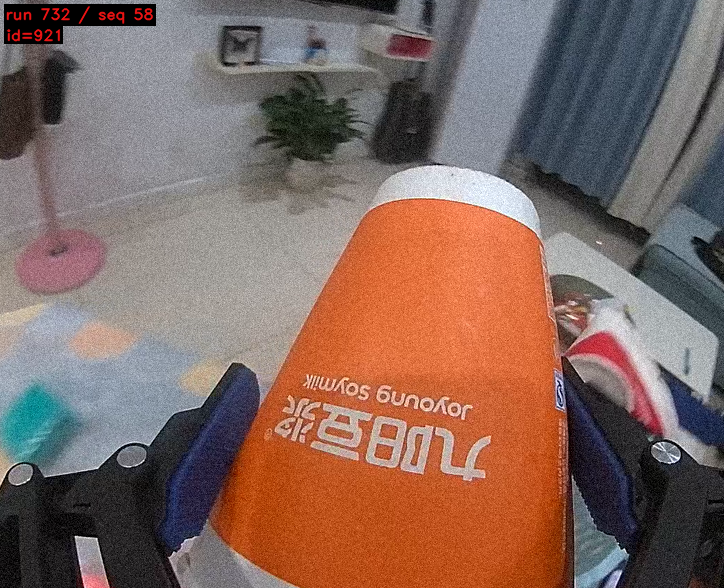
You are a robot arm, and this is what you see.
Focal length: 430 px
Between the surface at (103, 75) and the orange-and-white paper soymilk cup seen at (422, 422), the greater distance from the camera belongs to the surface at (103, 75).
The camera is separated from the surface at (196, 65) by 144 cm.
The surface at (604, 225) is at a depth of 247 cm.
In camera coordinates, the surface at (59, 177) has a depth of 129 cm.
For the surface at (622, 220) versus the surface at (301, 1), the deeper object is the surface at (622, 220).
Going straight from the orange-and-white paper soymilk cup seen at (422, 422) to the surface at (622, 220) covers 298 cm.
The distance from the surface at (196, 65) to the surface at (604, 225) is 252 cm.
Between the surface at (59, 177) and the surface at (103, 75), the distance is 41 cm.
